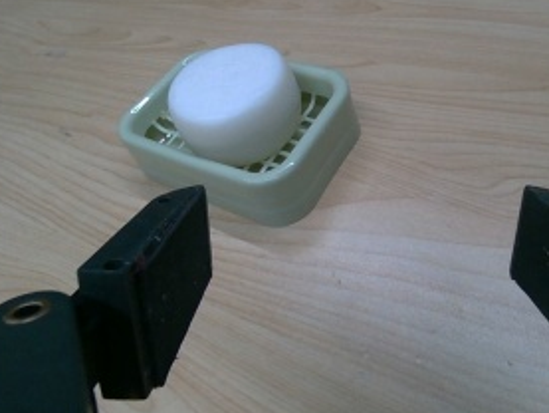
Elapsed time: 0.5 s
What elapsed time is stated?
The stated elapsed time is 0.5 s.
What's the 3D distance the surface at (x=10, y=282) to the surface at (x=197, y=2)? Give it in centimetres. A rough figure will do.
They're about 28 cm apart.
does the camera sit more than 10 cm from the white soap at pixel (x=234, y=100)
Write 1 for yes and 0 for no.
1
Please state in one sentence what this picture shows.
The picture shows a rounded white object resting in a slotted holder on a wood-grain surface, with gripper fingers visible in the foreground.
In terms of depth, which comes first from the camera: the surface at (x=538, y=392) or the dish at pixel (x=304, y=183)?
The surface at (x=538, y=392), I think.
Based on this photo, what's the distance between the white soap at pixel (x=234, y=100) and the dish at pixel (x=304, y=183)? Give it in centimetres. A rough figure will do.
Straight line: 5 cm.
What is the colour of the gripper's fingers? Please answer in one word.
Black
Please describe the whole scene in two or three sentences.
A holder with an open, slotted base stands on a light wood-grain surface, and a smooth, rounded white object rests inside it. Parts of a gripper are visible at the left and right of the view. No other objects are apparent on the surface.
